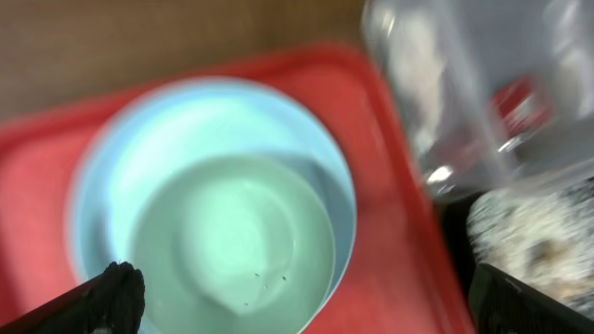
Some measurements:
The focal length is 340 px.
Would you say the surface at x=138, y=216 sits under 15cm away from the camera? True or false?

false

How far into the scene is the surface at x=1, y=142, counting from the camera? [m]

0.215m

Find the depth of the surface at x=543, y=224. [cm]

29.5cm

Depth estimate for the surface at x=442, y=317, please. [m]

0.270m

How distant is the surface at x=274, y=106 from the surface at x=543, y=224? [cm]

25.8cm

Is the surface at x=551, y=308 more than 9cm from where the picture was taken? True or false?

false

